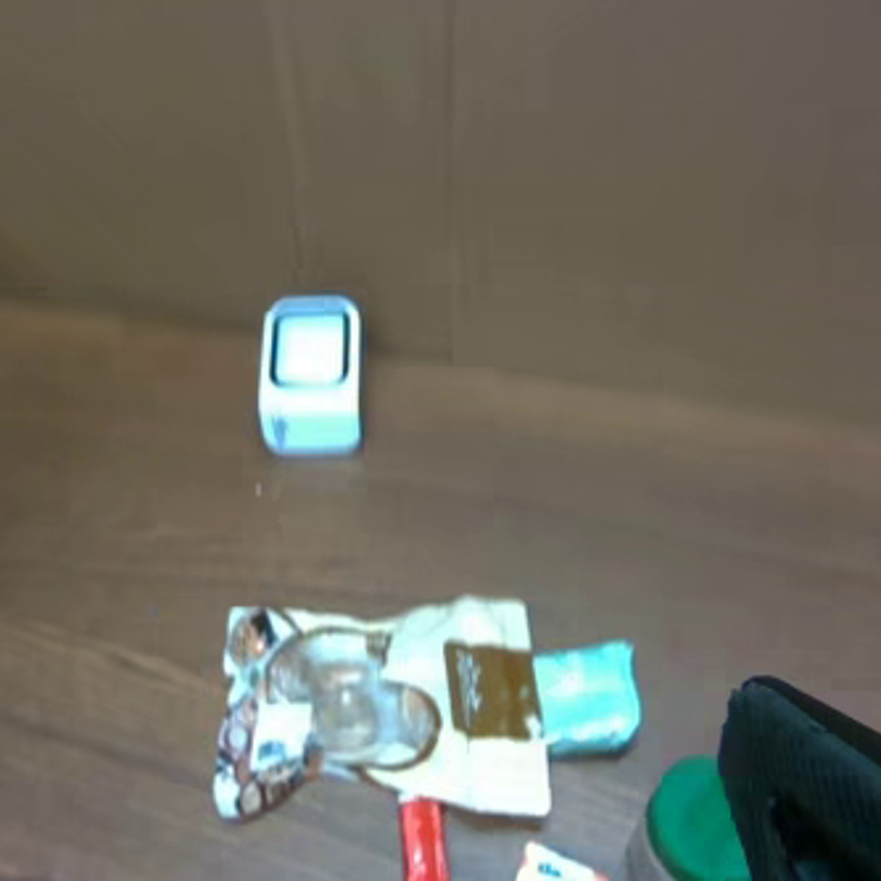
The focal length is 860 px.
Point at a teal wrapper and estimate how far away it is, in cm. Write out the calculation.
Position in the image: (584, 679)
Edges: (582, 651), (597, 753)
Apparent span = √((597 - 582)² + (753 - 651)²) = 103 px
Actual span ≈ 6.7 cm
Depth = focal length · actual span / apparent span = 860 · 6.7 / 103 = 55.9 cm
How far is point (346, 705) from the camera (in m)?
0.598
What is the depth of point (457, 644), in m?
0.605
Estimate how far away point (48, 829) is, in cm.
58.3
